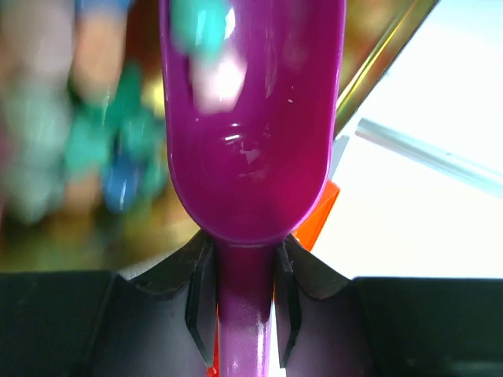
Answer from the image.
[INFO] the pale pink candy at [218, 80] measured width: 0.02 meters
